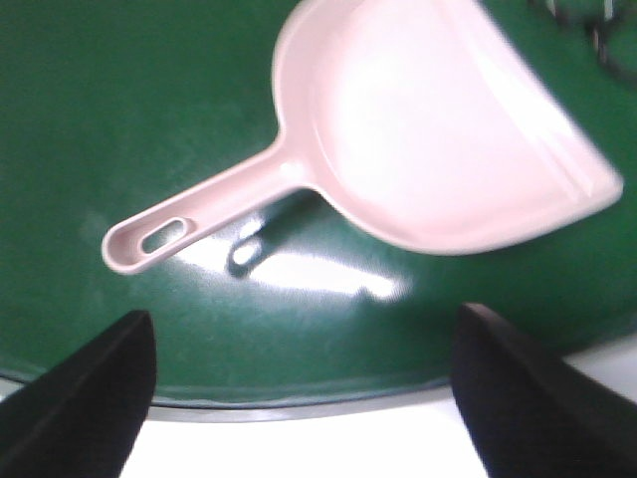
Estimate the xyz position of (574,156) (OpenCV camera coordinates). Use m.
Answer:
(0.176, -0.039, 0.320)

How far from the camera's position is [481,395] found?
10.1 centimetres

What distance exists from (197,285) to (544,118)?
0.27 meters

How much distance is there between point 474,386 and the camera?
10.4 cm

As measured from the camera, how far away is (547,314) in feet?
1.03

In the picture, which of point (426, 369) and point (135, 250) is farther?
point (426, 369)

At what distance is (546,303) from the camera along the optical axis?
1.029 ft

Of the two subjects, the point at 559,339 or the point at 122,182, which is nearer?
the point at 559,339

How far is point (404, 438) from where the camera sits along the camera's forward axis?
31.3 centimetres

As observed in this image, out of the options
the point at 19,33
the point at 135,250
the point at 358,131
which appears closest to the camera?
the point at 135,250

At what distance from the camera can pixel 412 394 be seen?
31.9 cm

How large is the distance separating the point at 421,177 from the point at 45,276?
0.30 meters

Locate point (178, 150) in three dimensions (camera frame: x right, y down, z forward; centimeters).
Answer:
(-9.9, -5.3, 39.0)

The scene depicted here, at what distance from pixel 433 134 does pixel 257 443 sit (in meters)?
0.24

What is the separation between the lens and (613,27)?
1.091 feet

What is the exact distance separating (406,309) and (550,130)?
152mm

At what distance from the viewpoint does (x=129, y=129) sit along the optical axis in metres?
0.41

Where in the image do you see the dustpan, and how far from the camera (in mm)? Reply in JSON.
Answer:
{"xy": [438, 119], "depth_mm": 345}
